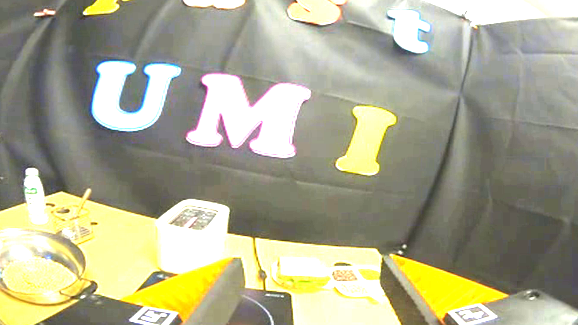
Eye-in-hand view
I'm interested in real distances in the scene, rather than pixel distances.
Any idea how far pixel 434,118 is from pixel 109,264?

1.108 m.

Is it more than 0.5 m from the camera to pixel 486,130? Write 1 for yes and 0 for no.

1

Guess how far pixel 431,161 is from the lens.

0.838 m.

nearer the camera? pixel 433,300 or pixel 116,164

Pixel 433,300.

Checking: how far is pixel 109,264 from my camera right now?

0.436 m.

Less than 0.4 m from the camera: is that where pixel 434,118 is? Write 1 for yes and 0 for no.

0

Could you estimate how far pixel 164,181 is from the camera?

0.793 m.

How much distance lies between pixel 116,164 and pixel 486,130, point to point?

1.311 m.

